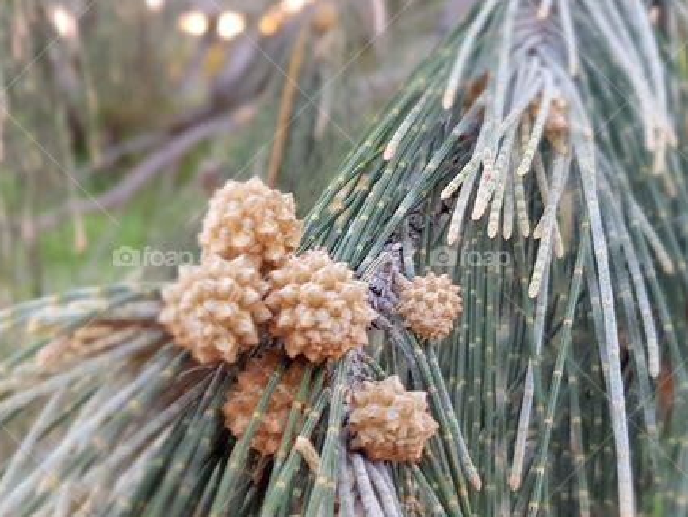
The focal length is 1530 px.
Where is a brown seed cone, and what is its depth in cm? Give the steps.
Location: (317, 308)
Edge pixels: (287, 260), (347, 352)
Span in the image = √((347 - 287)² + (352 - 260)²) = 110 px
Actual span ≈ 1.4 cm
Depth = focal length · actual span / span in the image = 1530 · 1.4 / 110 = 19.5 cm
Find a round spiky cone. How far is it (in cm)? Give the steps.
Location: (214, 308)
Edge pixels: (186, 349), (249, 260)
Span in the image = √((249 - 186)² + (349 - 260)²) = 109 px
Actual span ≈ 1.4 cm
Depth = focal length · actual span / span in the image = 1530 · 1.4 / 109 = 19.7 cm
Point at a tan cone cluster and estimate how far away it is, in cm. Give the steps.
Location: (295, 317)
Edge pixels: (200, 238), (428, 435)
Span in the image = √((428 - 200)² + (435 - 238)²) = 301 px
Actual span ≈ 3.9 cm
Depth = focal length · actual span / span in the image = 1530 · 3.9 / 301 = 19.8 cm
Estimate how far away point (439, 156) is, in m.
0.23
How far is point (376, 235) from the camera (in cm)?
22.2
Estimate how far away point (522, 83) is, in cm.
24.3
